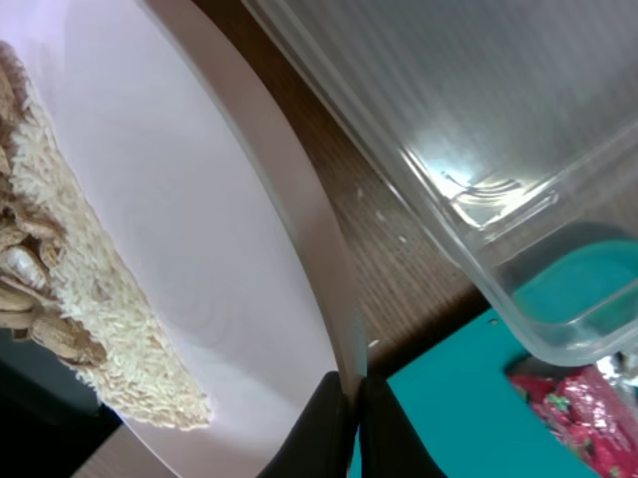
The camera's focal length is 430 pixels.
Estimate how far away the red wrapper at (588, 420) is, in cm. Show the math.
True size ~ 4.1 cm
Opposite edges: (561, 442), (618, 397)
Size in pixels = sqrt((618 - 561)**2 + (442 - 397)**2) = 73 px
Depth = focal length * true size / size in pixels = 430 * 4.1 / 73 = 24.2 cm
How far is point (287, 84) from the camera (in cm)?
20.1
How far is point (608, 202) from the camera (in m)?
0.222
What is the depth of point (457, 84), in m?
0.202
